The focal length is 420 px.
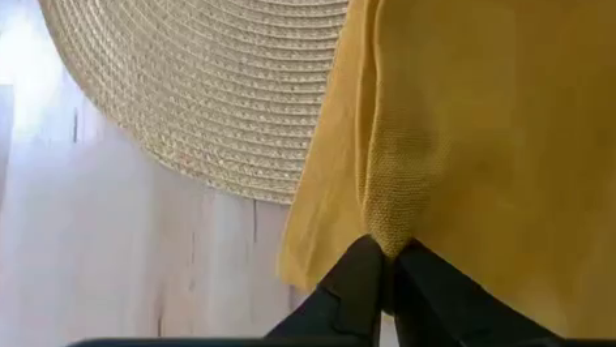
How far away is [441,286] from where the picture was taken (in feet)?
0.237

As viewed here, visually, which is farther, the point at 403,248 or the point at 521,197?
the point at 521,197

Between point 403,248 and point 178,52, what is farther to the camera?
point 178,52

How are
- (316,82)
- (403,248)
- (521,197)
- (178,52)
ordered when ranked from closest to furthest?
1. (403,248)
2. (521,197)
3. (316,82)
4. (178,52)

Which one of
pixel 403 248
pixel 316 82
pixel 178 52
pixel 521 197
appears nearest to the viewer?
pixel 403 248

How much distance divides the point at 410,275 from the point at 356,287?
0.013 meters

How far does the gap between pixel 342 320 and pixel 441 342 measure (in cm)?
1.6

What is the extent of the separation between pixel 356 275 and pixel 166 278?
5.94 inches

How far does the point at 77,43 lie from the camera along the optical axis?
241mm

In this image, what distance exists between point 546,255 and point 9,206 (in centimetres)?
26.6

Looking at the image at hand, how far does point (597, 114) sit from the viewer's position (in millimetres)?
143

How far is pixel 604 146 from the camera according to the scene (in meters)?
0.143

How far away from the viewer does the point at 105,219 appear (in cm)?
22.1

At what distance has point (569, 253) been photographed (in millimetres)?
142

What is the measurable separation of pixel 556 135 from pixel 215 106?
0.483 ft

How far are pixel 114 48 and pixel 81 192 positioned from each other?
0.076 metres

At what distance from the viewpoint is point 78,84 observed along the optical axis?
0.237 meters

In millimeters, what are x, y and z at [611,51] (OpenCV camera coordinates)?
(110, -44, 142)

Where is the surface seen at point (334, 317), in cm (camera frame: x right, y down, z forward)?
(0.4, 2.2, 6.3)

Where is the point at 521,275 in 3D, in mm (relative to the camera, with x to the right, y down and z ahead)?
(74, 35, 139)

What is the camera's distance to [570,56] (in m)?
0.142

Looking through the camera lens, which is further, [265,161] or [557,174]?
[265,161]

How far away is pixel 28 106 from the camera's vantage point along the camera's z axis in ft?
0.815
